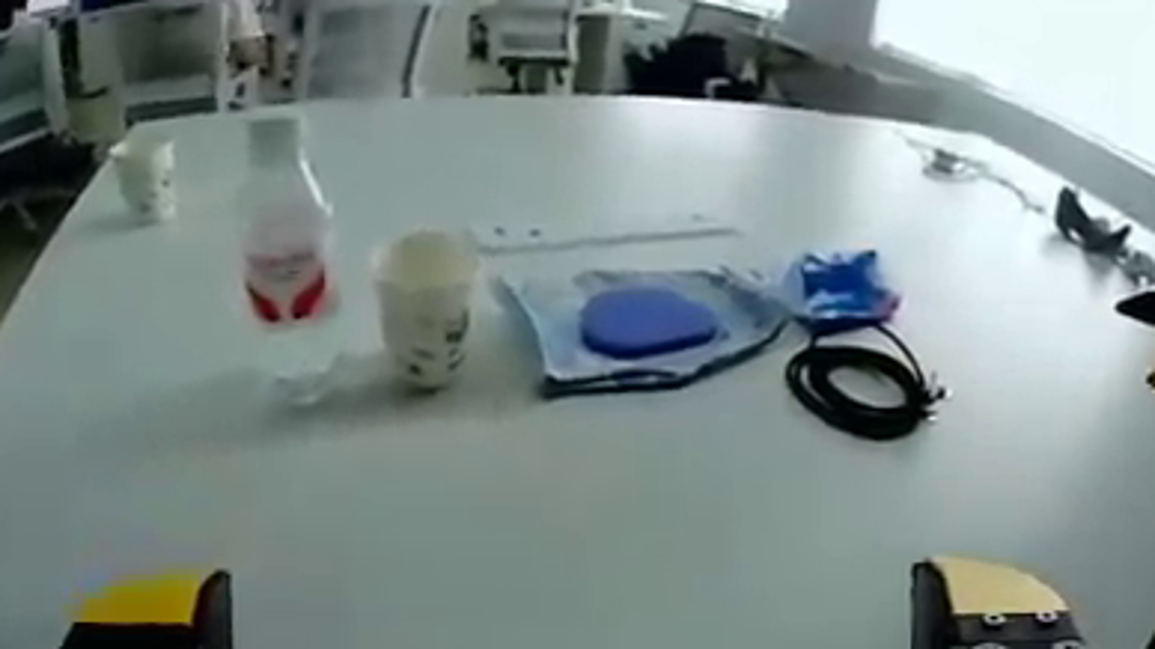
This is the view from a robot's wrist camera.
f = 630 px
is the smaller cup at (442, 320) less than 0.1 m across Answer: yes
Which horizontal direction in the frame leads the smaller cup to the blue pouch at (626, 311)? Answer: right
